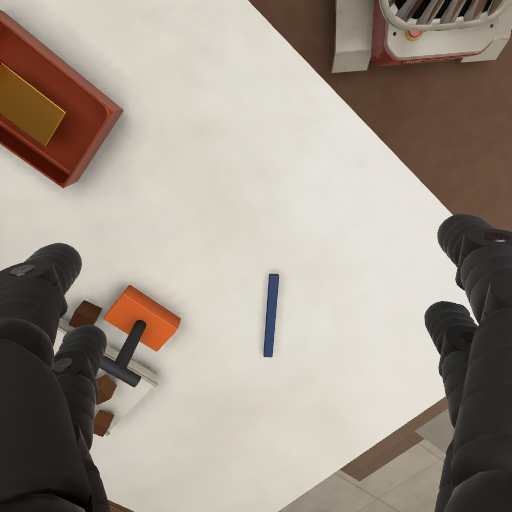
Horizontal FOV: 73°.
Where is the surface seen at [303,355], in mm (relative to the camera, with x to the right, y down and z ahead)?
(83, 174, 602)

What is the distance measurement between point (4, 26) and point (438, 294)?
2.249 ft

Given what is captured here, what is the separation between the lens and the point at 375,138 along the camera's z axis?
453mm

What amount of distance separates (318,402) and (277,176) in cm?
43.3

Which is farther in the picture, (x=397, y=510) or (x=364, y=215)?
(x=397, y=510)

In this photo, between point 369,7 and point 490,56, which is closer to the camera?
point 369,7

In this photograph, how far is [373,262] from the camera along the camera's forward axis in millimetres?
528

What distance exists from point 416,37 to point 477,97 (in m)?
0.403

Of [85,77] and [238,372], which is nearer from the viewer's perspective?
[85,77]

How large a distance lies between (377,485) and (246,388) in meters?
1.821

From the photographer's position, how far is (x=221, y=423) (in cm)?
66.9

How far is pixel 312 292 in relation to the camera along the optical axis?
0.549 meters

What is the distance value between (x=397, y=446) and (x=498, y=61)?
1.750 meters

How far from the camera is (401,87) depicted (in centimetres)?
108.9

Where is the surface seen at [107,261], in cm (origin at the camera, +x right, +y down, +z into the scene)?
(-22.6, 0.8, 52.2)

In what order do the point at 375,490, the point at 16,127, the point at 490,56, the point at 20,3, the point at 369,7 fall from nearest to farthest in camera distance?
the point at 20,3, the point at 16,127, the point at 369,7, the point at 490,56, the point at 375,490

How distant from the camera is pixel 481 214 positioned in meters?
1.266

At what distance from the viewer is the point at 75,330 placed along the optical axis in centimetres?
13.9

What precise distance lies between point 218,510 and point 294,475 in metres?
0.207

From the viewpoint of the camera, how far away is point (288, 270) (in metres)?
0.532

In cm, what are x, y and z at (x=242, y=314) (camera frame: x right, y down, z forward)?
(-2.2, 9.6, 56.5)

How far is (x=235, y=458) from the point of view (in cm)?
71.2

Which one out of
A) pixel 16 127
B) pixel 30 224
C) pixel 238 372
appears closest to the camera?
pixel 16 127
